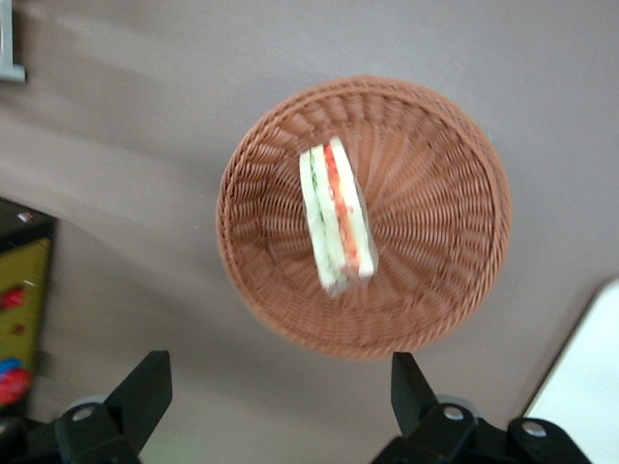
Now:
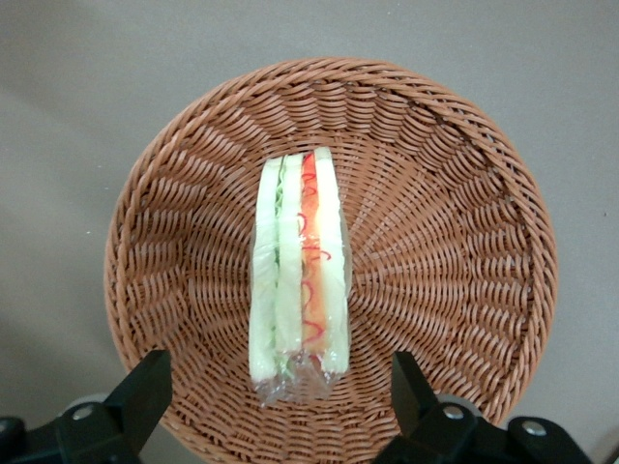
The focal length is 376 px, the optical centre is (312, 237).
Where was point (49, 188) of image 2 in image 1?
[166, 203]
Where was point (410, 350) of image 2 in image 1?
[424, 257]
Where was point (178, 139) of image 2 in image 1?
[244, 158]
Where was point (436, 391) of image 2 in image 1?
[446, 281]
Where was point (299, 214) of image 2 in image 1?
[329, 187]
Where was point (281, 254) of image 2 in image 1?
[324, 215]
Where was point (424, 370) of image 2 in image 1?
[436, 269]
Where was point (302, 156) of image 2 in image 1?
[322, 146]
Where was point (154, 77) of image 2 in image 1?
[213, 115]
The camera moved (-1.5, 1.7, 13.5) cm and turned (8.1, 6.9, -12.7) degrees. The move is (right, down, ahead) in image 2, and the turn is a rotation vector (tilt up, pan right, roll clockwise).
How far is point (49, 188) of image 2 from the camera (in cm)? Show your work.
Match in image 1: (166, 203)
Lens distortion: small
Without the rotation = (166, 203) rotated by (-8.1, -6.9, 12.7) degrees = (119, 218)
Parallax in x = 119 - 49 = 70 px
Pixels from centre = 119 - 312 = -193 px
Depth = (focal length * move right - pixels from centre * move ahead) / parallax = (376 * (-1.5) - (-193) * 13.5) / 70 = (-564 - (-2605.5)) / 70 = 2041.5 / 70 = 29.2 cm
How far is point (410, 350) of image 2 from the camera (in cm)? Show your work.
Match in image 1: (424, 257)
Lens distortion: small
Without the rotation = (424, 257) rotated by (-8.1, -6.9, 12.7) degrees = (365, 329)
Parallax in x = 365 - 410 = -45 px
Pixels from centre = 365 - 312 = 53 px
Depth = (focal length * move right - pixels from centre * move ahead) / parallax = (376 * (-1.5) - 53 * 13.5) / (-45) = (-564 - 715.5) / (-45) = -1279.5 / (-45) = 28.4 cm
